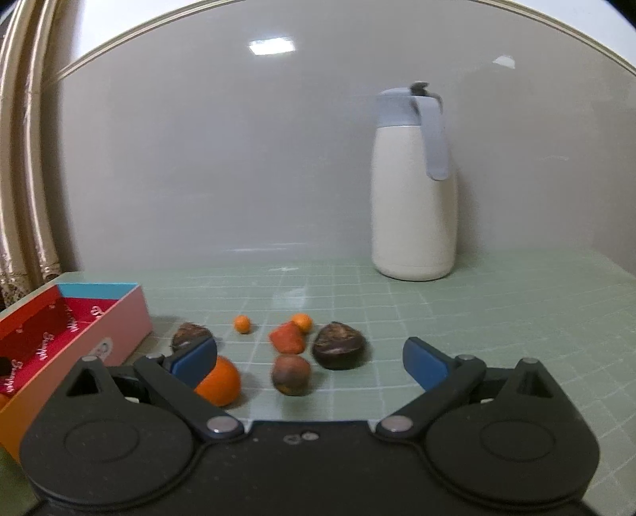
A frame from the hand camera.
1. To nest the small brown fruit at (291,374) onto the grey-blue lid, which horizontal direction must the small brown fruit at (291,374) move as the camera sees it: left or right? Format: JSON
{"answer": "right"}
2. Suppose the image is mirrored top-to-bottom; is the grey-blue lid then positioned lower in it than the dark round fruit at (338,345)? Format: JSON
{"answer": "yes"}
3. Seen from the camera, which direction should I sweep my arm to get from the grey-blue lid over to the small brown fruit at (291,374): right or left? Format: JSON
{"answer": "left"}
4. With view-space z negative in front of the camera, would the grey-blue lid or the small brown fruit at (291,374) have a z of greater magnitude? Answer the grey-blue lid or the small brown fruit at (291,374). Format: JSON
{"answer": "the grey-blue lid"}
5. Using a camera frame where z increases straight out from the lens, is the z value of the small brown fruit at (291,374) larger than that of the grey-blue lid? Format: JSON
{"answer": "no"}
